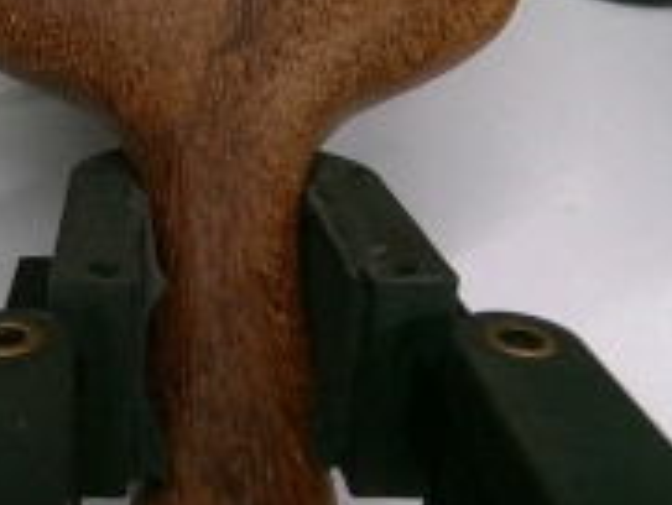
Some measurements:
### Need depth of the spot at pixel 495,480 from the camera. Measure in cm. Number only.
6.7

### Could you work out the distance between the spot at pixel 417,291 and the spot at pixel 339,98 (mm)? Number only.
28

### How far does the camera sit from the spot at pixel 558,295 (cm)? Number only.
14.5

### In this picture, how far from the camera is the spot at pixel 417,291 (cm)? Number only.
8.0

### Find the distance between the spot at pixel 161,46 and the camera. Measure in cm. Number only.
9.0

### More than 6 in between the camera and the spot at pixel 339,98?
nope

